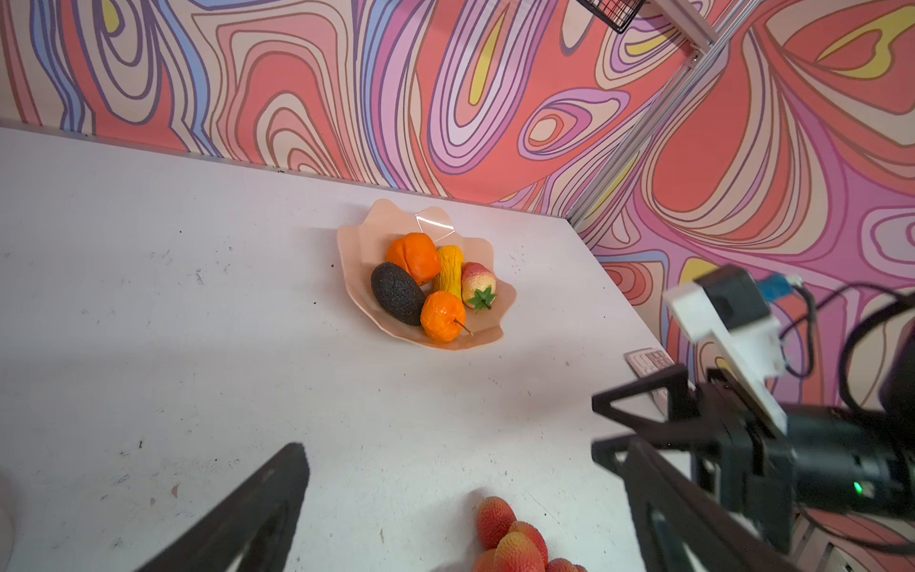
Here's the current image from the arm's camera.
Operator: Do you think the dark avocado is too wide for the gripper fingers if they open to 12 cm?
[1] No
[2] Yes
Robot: 1
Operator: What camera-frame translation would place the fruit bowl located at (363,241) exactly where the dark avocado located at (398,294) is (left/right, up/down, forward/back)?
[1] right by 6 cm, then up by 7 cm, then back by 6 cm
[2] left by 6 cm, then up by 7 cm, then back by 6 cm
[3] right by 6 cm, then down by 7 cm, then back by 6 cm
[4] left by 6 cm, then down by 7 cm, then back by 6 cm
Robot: 3
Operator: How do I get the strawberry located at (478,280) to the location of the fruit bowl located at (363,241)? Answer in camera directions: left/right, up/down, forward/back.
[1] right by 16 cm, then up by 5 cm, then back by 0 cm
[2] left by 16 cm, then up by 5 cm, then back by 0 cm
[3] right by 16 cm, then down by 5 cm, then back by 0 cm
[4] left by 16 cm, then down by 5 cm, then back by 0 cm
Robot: 2
